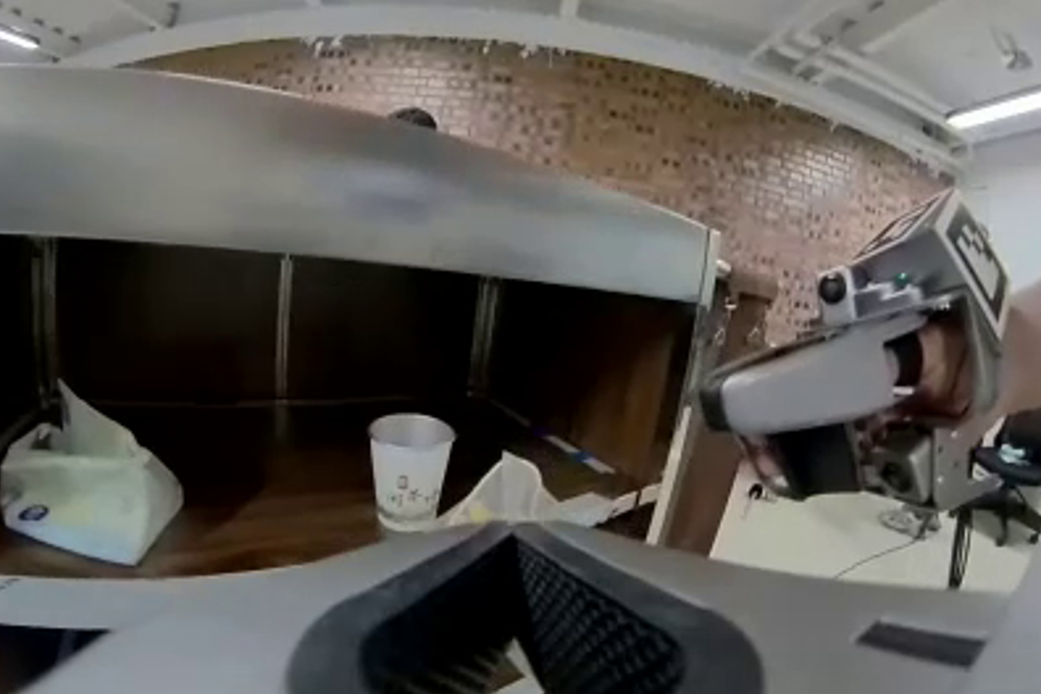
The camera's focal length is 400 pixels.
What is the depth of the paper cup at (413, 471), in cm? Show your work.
Actual size ≈ 5.9 cm
Endpoints: (374, 471), (445, 471)
Size in pixels = 445 − 374 = 71 px
Depth = focal length × actual size / size in pixels = 400 × 5.9 / 71 = 33.2 cm
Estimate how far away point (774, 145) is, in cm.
219.0
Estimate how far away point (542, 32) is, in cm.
204.4
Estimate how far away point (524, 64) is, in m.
2.107
